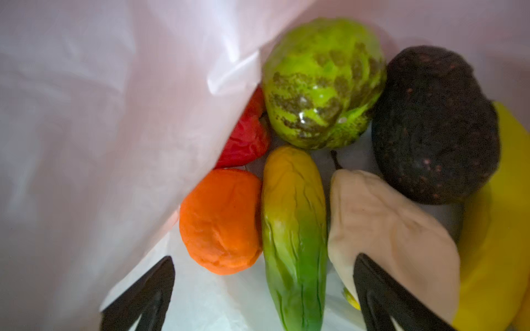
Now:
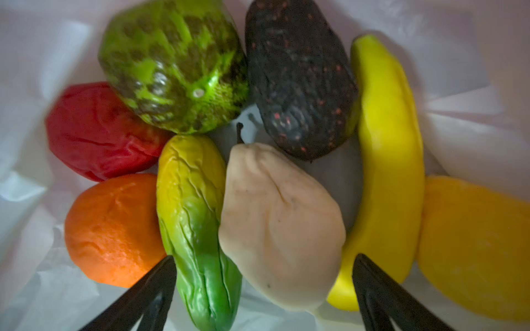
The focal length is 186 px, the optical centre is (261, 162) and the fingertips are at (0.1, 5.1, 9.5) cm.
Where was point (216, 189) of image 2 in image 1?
[323, 206]
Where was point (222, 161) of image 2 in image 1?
[321, 179]
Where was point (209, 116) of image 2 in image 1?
[335, 139]
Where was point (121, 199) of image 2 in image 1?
[239, 192]
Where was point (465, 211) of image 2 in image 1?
out of view
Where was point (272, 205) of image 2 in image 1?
[396, 225]
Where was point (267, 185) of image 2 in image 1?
[384, 208]
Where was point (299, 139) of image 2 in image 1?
[439, 187]
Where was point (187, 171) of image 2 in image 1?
[303, 184]
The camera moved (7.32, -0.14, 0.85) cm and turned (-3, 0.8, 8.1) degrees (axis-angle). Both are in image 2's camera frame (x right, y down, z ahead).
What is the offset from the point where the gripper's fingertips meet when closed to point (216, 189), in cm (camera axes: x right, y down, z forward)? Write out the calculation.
Same point in image 1: (323, 206)
Lens distortion: small
With the camera's turn undone = (323, 206) rotated by (3, -0.8, -8.1) degrees = (324, 187)
Parallax in x = 324 - 216 = 108 px
Pixels from centre = 324 - 261 = 63 px
Depth = (focal length * move right - pixels from centre * move ahead) / parallax = (186 * 7.32 - 63 * 0.85) / 108 = (1361.52 - 53.55) / 108 = 1307.97 / 108 = 12.1 cm
Right of the camera ~ -2.9 cm
Down from the camera ~ 1.6 cm
Offset = (right, down, depth) - fingertips = (-2.9, 1.6, 12.1) - (0.1, 5.1, 9.5) = (-3.0, -3.5, 2.6) cm
Is that point where the fingertips would close? no
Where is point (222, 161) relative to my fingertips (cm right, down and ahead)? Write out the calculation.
Same point in image 1: (321, 179)
Lens distortion: small
With the camera's turn undone = (321, 179) rotated by (3, -0.8, -8.1) degrees = (319, 161)
Parallax in x = 319 - 222 = 97 px
Pixels from centre = 319 - 261 = 58 px
Depth = (focal length * move right - pixels from centre * move ahead) / parallax = (186 * 7.32 - 58 * 0.85) / 97 = (1361.52 - 49.3) / 97 = 1312.22 / 97 = 13.5 cm
Right of the camera = (x - centre x) * depth / focal length = (222 - 261) * 13.5 / 186 = -2.8 cm
Down from the camera = (y - centre y) * depth / focal length = (161 - 162) * 13.5 / 186 = -0.1 cm
Offset = (right, down, depth) - fingertips = (-2.8, -0.1, 13.5) - (0.1, 5.1, 9.5) = (-2.9, -5.2, 4.0) cm
Is that point where the fingertips would close? no
